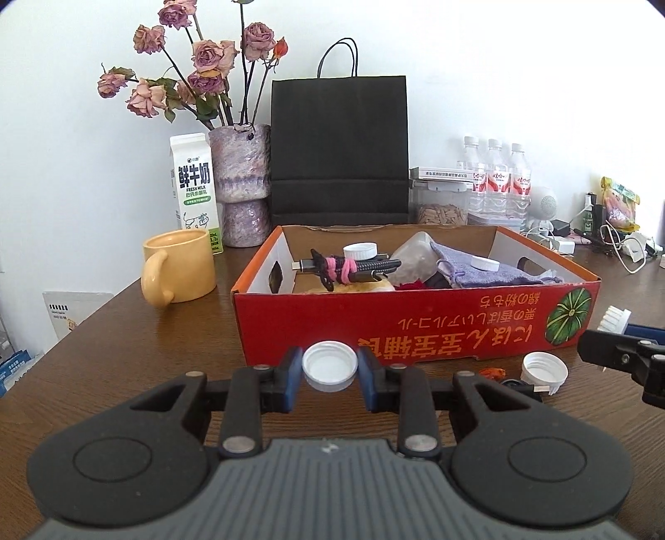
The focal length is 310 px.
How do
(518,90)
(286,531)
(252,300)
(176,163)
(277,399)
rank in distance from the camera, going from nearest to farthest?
(286,531), (277,399), (252,300), (176,163), (518,90)

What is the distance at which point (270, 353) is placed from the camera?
0.23m

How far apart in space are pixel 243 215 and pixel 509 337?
0.50 metres

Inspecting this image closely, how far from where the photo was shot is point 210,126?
516mm

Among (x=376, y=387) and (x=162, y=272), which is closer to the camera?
(x=376, y=387)

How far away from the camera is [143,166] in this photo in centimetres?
64.2

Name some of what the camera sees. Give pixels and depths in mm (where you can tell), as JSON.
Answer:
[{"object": "red cardboard box", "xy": [415, 327], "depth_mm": 218}, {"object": "white bottle cap", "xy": [330, 366], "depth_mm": 128}, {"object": "purple pouch", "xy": [491, 276], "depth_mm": 242}, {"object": "bundled cable", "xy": [349, 268]}]

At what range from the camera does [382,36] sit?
52.8 centimetres

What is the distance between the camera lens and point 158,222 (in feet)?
2.27

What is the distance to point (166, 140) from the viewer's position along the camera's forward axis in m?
0.62

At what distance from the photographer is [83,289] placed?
30.35 inches

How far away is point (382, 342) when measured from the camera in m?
0.22

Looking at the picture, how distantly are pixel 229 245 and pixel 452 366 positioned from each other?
49.8cm

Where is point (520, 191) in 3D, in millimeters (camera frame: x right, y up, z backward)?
(428, 195, -586)

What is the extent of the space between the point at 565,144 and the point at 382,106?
20.80 inches

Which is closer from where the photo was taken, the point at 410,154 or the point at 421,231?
the point at 421,231

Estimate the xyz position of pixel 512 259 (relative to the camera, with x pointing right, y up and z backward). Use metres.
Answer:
(0.248, 0.025, -0.373)

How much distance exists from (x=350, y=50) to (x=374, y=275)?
54.6 cm
